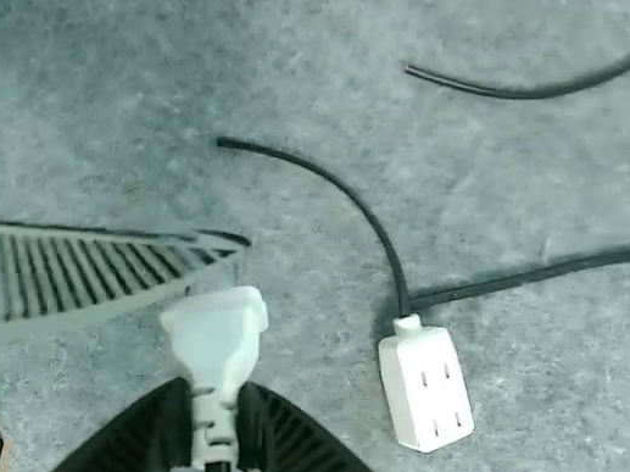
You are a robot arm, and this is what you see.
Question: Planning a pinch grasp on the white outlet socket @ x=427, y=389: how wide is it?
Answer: 3.2 cm

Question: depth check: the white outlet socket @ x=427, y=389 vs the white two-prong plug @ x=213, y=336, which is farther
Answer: the white outlet socket

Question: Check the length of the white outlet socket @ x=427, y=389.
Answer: 5.6 cm

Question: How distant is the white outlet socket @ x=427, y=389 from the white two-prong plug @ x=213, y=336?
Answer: 12.5 cm

